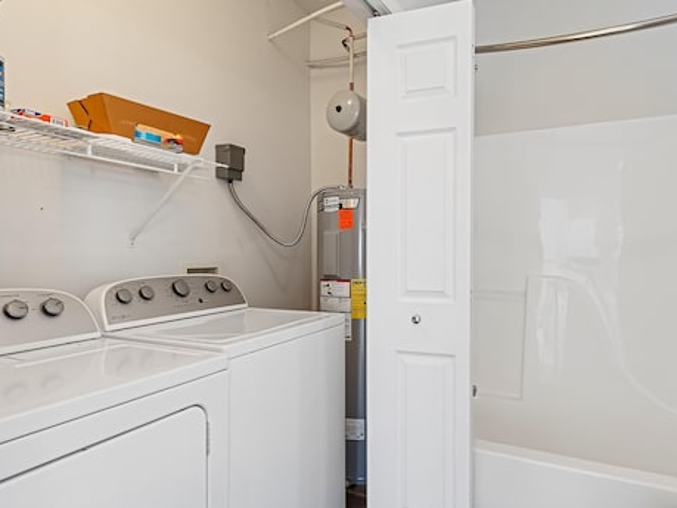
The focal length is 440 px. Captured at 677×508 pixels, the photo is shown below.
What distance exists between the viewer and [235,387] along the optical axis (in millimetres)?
1223

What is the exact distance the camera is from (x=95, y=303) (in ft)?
4.70

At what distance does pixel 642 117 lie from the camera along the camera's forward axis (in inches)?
77.4

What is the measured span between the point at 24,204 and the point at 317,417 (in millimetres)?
1160

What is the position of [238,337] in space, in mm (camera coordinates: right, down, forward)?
(-285, 240, 1323)

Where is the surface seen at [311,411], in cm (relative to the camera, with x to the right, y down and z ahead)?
(-9, 54, 157)

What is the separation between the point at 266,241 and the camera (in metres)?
2.50

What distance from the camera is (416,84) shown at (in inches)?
61.3

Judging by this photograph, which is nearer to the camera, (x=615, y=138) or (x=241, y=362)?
(x=241, y=362)

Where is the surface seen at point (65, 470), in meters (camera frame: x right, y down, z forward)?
(-0.48, 0.38, 0.83)

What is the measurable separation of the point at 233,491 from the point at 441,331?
80cm

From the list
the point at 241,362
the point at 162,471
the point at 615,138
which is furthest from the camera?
the point at 615,138

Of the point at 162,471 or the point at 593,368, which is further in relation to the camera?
the point at 593,368

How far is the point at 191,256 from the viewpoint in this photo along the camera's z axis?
202 cm

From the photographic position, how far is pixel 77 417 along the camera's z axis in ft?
2.78

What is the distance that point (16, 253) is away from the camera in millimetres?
1423

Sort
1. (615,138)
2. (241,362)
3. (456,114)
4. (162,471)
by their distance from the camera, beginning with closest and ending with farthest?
1. (162,471)
2. (241,362)
3. (456,114)
4. (615,138)

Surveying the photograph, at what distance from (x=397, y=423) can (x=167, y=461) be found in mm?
855

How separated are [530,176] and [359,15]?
112 cm

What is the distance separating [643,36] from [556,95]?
441 millimetres

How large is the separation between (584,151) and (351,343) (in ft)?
4.68

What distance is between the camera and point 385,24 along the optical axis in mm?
1577
